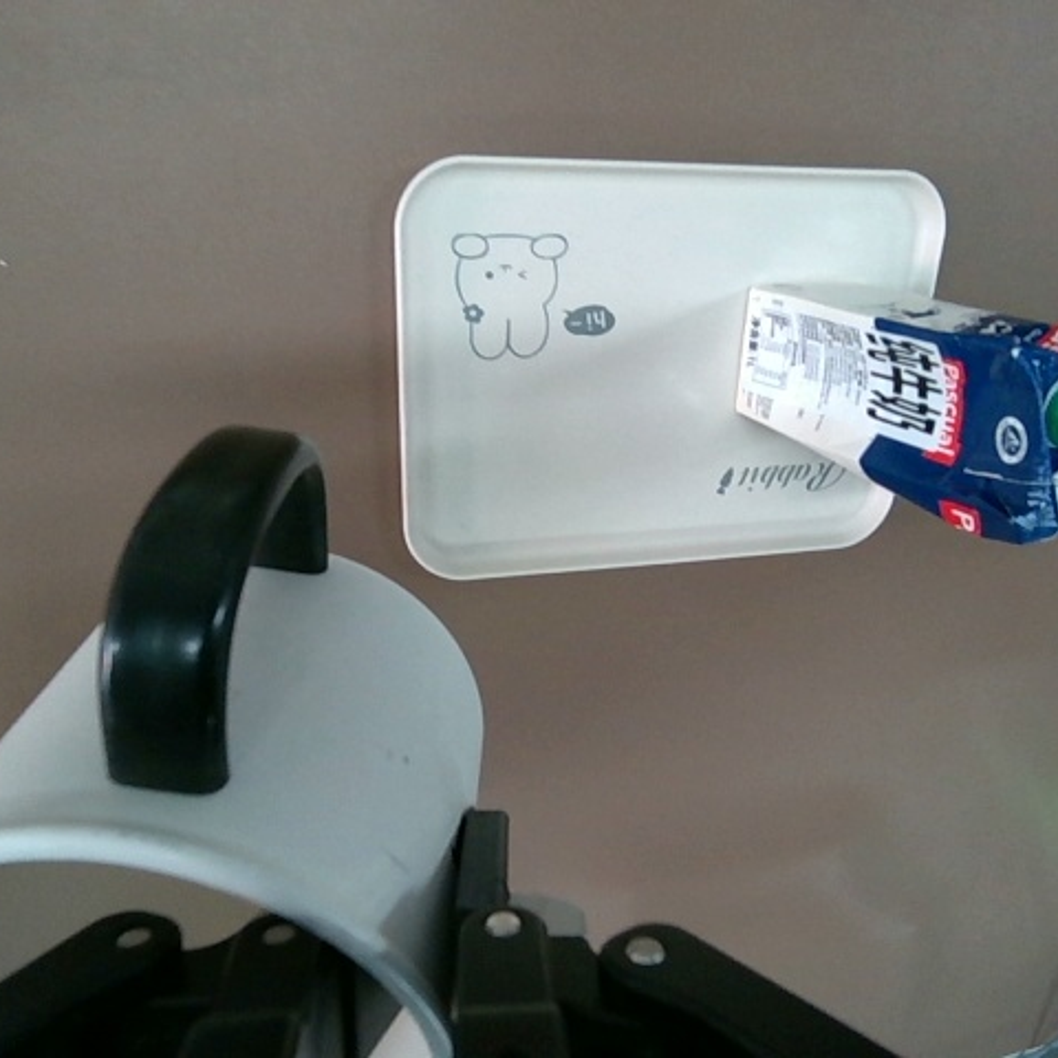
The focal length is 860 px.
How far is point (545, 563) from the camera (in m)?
0.497
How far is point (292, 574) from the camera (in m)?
0.158
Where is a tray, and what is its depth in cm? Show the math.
Position in the image: (571, 292)
Edge pixels: (670, 164), (670, 560)
Size in the image = 560 − 164 = 396 px
Physical size ≈ 22.1 cm
Depth = focal length × physical size / size in the image = 860 × 22.1 / 396 = 48.0 cm
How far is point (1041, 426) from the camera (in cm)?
30.7
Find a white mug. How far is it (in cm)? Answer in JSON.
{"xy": [331, 743], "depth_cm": 12.9}
